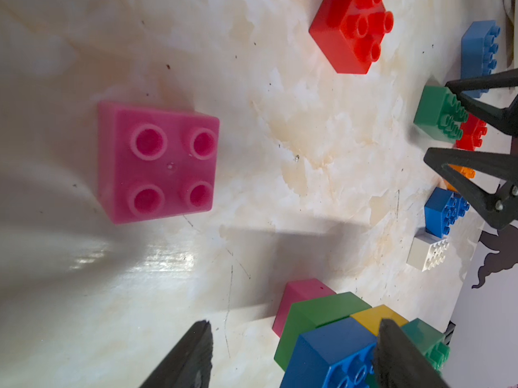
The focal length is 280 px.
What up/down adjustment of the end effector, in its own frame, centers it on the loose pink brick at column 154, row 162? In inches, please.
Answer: Up by 2.2 in.
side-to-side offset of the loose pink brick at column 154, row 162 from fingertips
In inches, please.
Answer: Left by 1.5 in.
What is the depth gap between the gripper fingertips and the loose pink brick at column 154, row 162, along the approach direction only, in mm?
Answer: 11 mm.
